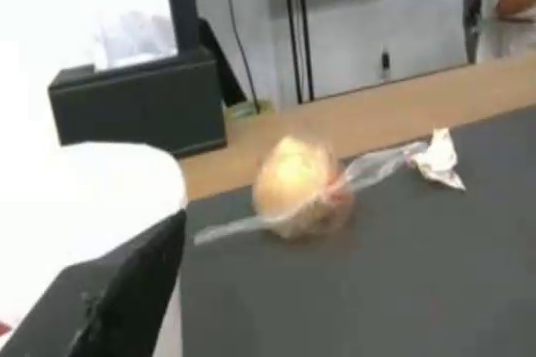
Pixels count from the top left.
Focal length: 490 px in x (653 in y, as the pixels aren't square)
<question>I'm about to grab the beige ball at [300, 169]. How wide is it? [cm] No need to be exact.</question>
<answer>8 cm.</answer>
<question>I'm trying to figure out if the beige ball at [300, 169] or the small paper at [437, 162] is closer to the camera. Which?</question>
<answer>The beige ball.</answer>
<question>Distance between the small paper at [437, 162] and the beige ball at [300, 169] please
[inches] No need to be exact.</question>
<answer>6 in.</answer>
